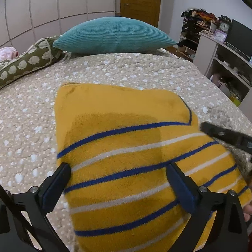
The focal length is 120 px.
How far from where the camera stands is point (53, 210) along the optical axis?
4.13 inches

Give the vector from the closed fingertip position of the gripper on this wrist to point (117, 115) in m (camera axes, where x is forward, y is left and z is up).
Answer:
(0.000, 0.002, 0.051)

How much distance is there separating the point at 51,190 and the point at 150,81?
0.958 feet

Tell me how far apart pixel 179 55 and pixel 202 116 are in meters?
2.296

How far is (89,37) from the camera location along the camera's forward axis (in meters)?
0.285

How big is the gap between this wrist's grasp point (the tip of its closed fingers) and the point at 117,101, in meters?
0.074

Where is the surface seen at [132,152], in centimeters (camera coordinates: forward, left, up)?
(10.5, -0.6, -2.4)

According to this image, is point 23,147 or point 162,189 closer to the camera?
point 162,189

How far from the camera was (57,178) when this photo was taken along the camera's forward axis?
0.078 meters

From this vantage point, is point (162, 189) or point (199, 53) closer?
point (162, 189)

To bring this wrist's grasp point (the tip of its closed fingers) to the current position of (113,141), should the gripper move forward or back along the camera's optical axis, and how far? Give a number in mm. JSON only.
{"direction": "back", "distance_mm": 19}

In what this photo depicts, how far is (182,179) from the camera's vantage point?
0.079 metres

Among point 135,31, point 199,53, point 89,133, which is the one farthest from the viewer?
point 199,53

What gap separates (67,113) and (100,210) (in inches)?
4.63

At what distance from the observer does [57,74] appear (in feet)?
0.967

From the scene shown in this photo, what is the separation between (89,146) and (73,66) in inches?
12.37

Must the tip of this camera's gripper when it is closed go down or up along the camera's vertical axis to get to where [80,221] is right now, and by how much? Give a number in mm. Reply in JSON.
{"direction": "down", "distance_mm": 39}

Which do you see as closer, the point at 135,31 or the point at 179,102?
the point at 179,102

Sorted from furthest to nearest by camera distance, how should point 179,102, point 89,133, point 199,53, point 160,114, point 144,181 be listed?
point 199,53
point 179,102
point 160,114
point 89,133
point 144,181

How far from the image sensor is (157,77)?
0.296 m

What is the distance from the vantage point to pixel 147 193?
86 millimetres

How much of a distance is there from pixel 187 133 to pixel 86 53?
387 mm

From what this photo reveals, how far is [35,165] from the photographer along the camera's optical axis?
14.0 cm

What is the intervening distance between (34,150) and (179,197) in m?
0.211

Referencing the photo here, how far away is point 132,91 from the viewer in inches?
7.22

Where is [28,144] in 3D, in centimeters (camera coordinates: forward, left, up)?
(15.9, 17.2, -3.2)

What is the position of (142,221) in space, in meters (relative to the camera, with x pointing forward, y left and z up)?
(0.071, -0.014, -0.075)
